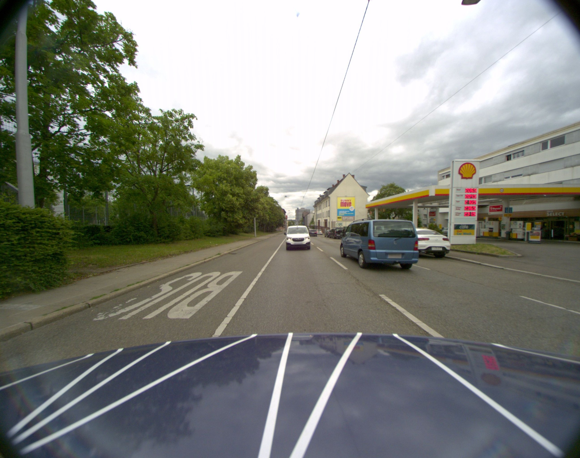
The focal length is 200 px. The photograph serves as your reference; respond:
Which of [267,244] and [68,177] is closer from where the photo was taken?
[68,177]

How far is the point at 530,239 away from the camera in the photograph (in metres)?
18.8

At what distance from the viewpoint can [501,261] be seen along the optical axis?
33.2 feet

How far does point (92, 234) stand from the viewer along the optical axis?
1248 centimetres

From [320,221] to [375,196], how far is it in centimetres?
2358

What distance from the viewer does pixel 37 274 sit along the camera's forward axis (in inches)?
187

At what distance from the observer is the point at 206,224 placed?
24949mm

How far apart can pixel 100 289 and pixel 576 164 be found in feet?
135

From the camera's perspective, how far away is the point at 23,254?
4.68 metres

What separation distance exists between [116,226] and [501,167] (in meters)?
47.1

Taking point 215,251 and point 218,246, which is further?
point 218,246

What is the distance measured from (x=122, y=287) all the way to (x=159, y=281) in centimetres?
95

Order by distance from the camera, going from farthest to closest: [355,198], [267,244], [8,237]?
[355,198]
[267,244]
[8,237]

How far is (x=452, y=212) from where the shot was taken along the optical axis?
1420cm

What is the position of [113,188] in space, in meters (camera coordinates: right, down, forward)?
(-8.86, -2.14, 10.16)

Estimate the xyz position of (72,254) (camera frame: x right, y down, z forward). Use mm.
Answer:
(-5859, 621, 5454)

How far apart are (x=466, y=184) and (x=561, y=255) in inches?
233

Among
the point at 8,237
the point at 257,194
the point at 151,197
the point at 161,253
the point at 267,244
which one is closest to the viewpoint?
the point at 8,237

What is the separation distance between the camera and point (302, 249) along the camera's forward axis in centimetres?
1676

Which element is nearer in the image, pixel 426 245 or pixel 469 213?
pixel 426 245

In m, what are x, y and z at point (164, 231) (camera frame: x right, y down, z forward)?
(-8.84, 0.03, 14.22)

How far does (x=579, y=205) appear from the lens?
20.8m

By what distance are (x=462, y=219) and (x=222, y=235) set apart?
989 inches
